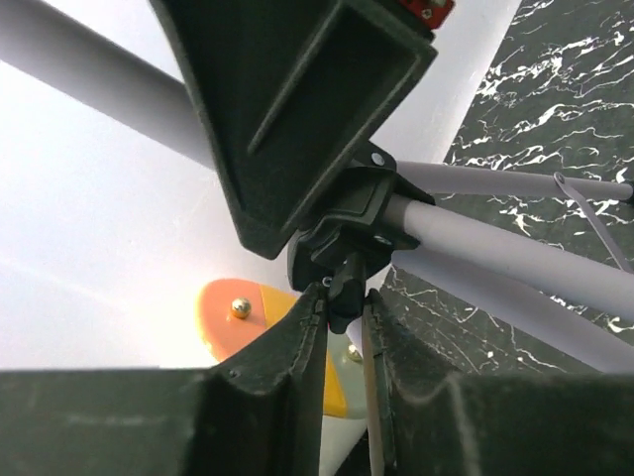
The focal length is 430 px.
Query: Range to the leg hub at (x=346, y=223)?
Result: 12.5cm.
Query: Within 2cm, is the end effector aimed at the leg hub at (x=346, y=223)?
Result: No.
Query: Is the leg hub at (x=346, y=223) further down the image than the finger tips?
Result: No.
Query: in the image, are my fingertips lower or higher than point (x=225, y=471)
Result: Higher.
